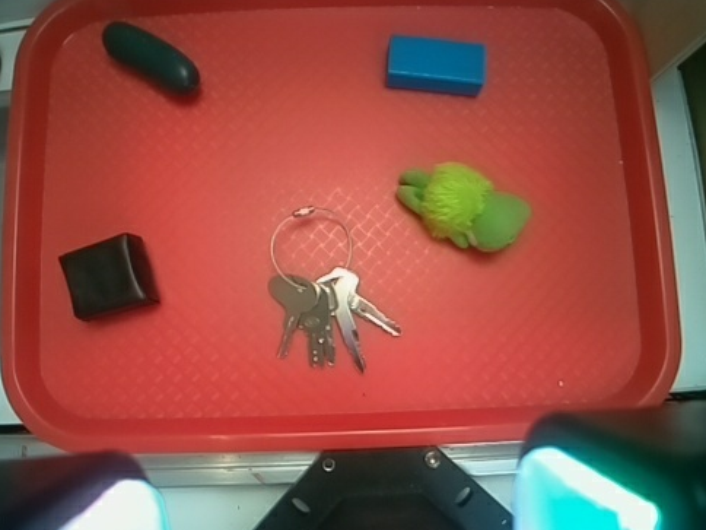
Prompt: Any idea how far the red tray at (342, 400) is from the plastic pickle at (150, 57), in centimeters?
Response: 23.9 cm

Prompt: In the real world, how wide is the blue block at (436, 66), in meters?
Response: 0.034 m

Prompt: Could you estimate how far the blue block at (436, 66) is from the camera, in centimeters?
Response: 29.4 cm

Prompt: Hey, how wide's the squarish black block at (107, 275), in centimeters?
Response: 4.8 cm

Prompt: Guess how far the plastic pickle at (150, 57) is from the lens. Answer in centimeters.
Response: 28.5 cm

